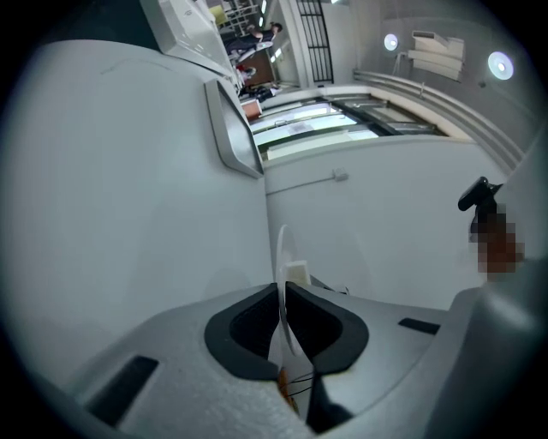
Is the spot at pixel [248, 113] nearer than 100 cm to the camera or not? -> no
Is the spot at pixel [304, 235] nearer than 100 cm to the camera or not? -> yes
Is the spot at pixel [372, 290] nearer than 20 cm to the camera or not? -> no
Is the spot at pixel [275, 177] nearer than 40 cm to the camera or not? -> no
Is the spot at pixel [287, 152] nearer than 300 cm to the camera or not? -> yes
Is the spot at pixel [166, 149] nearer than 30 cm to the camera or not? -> yes
